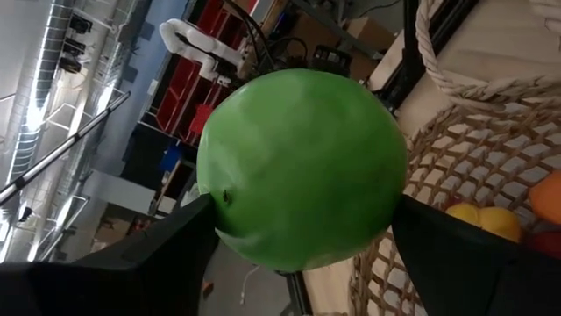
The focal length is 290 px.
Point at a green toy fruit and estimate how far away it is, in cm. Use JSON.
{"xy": [302, 157], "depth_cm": 8.5}
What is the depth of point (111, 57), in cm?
446.9
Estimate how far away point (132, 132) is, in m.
4.99
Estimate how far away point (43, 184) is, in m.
4.49
